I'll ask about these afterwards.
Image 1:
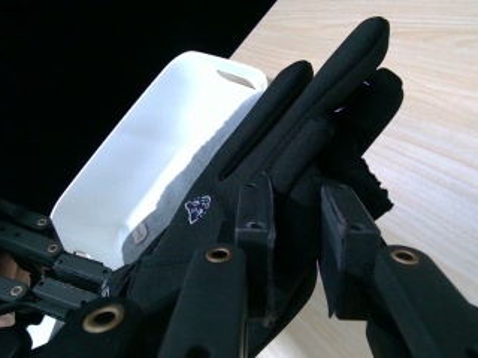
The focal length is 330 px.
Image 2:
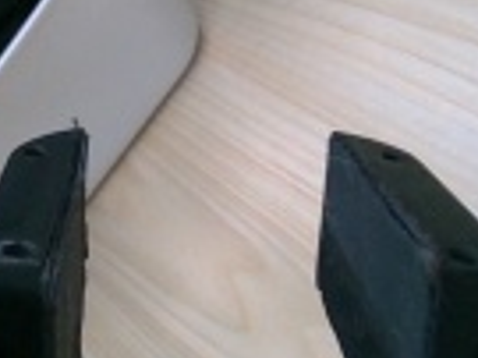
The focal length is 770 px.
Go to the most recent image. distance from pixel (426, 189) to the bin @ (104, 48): 23.0 cm.
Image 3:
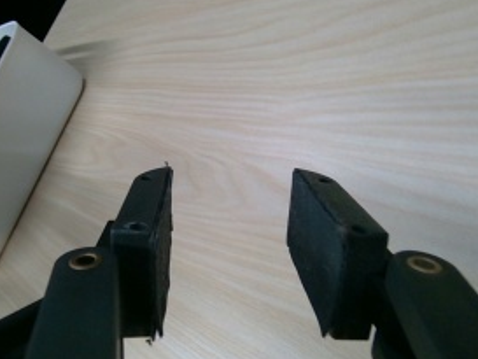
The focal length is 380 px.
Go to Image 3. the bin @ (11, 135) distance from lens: 36.7 cm.
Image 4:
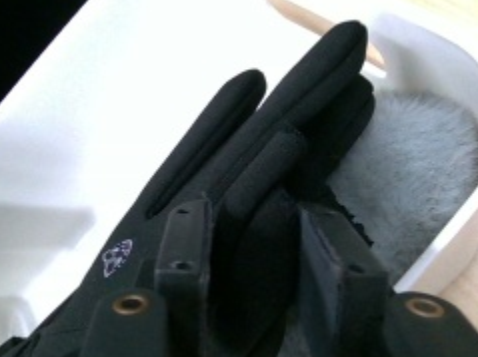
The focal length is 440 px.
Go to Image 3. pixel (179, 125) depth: 30.1 cm.
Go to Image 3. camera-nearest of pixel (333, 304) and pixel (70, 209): Pixel (333, 304).
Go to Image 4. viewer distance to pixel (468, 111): 13.3 cm.
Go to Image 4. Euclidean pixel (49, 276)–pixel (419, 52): 26.2 cm.
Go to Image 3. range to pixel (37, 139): 39.2 cm.
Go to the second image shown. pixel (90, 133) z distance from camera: 31.8 cm.
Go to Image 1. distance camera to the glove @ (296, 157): 9.5 cm.
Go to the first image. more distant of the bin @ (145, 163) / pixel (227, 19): Pixel (227, 19).
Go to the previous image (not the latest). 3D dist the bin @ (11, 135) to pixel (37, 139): 2.9 cm.
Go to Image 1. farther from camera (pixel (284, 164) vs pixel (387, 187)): Pixel (387, 187).
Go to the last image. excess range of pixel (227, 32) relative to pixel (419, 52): 11.4 cm.
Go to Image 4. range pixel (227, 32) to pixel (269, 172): 16.1 cm.
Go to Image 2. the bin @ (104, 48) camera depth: 30.0 cm.
